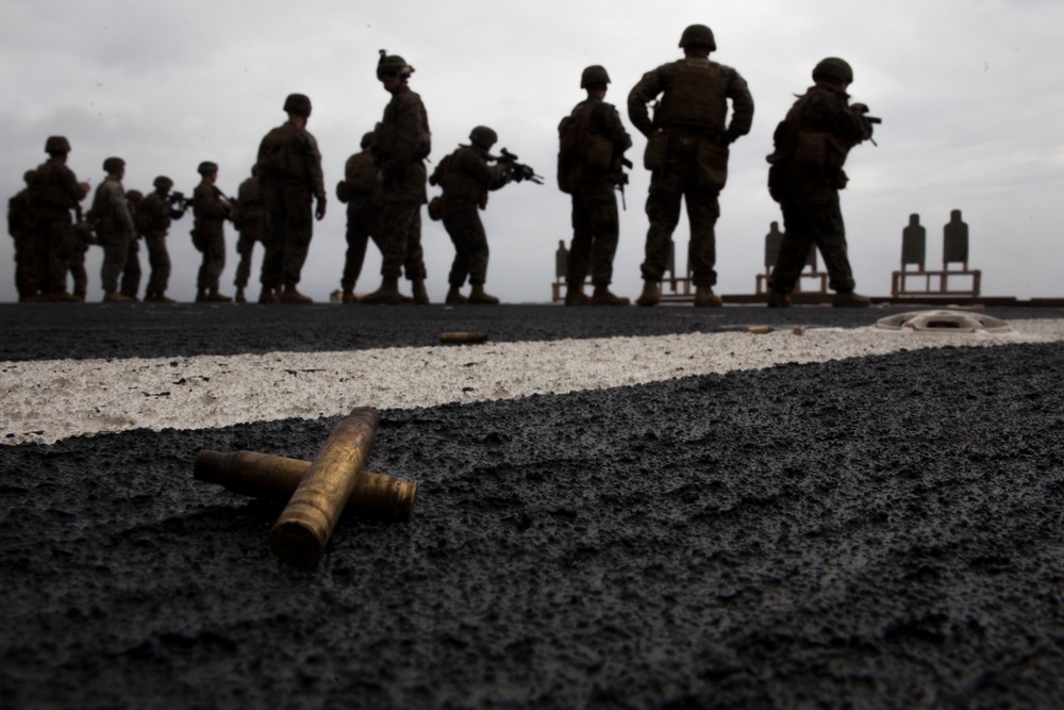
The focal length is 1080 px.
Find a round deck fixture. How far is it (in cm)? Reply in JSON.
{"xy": [944, 323], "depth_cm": 216.6}
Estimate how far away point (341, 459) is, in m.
1.31
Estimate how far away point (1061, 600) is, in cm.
125.5
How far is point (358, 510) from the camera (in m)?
1.32
